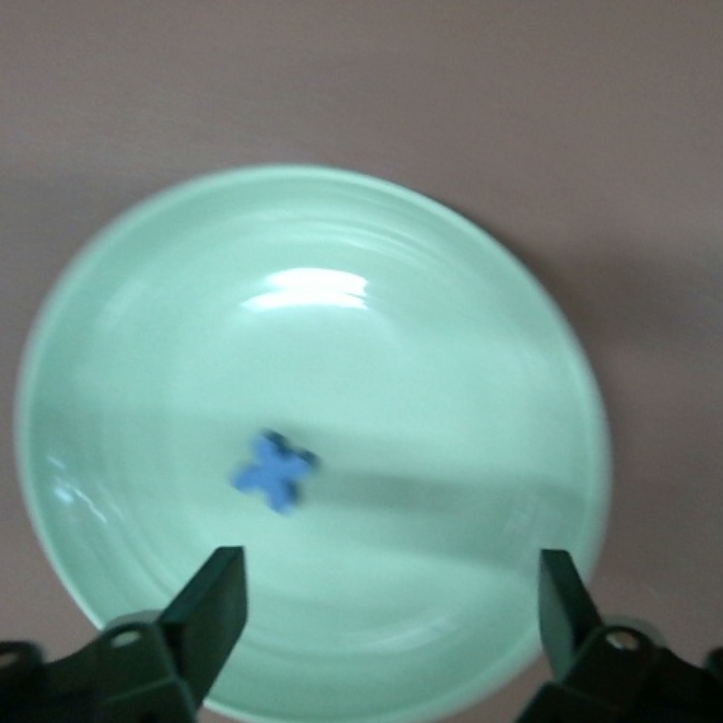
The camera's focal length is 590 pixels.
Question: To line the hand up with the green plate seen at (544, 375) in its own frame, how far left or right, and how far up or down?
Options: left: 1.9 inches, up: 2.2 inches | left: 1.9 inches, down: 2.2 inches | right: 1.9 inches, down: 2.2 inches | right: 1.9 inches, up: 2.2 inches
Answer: right: 1.9 inches, up: 2.2 inches

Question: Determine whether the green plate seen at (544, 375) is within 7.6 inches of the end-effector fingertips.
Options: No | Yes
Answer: Yes

